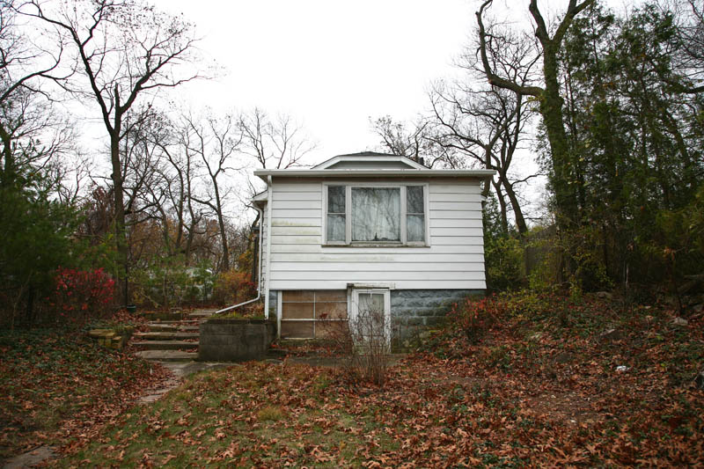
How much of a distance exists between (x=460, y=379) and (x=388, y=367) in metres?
1.34

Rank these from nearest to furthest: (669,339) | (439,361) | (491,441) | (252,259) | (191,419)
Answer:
(491,441) < (191,419) < (669,339) < (439,361) < (252,259)

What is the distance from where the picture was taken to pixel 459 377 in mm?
7484

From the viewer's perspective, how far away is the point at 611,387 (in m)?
5.89

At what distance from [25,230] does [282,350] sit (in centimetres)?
541

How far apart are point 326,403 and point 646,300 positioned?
6.37 meters

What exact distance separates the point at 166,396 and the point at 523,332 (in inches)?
262

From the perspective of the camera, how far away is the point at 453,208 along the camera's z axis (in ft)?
36.1

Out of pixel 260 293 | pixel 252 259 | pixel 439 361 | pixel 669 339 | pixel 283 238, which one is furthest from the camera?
pixel 252 259

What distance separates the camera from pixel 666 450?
407cm

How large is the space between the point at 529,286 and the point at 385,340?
5955mm

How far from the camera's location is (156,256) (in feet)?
48.4

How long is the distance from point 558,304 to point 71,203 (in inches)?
414

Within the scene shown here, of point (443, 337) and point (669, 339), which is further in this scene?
point (443, 337)

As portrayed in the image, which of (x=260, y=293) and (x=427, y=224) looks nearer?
(x=427, y=224)

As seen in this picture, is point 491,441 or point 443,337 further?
point 443,337

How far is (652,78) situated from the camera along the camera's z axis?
8.73m

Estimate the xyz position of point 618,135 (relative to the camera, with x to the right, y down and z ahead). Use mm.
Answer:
(5201, -1943, 9016)

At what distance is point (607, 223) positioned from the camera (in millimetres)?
9234

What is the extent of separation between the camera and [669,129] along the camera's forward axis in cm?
815

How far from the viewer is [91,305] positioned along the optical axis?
33.3 feet

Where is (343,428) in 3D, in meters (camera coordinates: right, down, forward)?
(-0.10, 2.22, 5.30)

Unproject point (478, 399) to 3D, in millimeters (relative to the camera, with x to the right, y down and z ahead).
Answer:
(1650, 2151, 6031)
